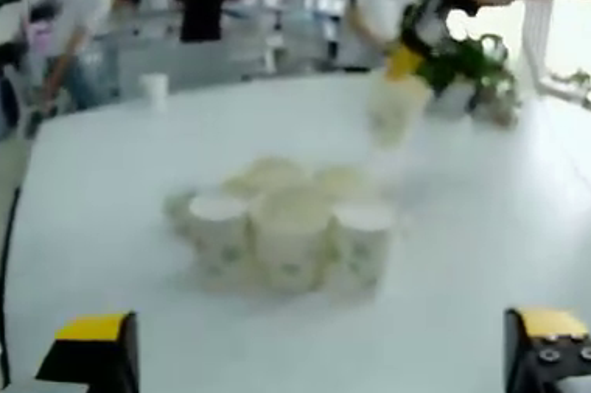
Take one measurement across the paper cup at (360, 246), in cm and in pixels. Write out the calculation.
True span ≈ 4.7 cm
Edges: (335, 246), (389, 246)
Span in the image = 389 - 335 = 54 px
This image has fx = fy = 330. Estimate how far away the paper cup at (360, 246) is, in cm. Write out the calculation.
Distance from the camera = focal length · true span / span in the image = 330 · 4.7 / 54 = 28.7 cm
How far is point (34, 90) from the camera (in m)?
1.617
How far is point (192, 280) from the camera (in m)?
0.308
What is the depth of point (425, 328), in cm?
26.4
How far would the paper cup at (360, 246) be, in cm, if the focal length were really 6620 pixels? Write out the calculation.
Distance from the camera = focal length · true span / span in the image = 6620 · 4.7 / 54 = 576.2 cm
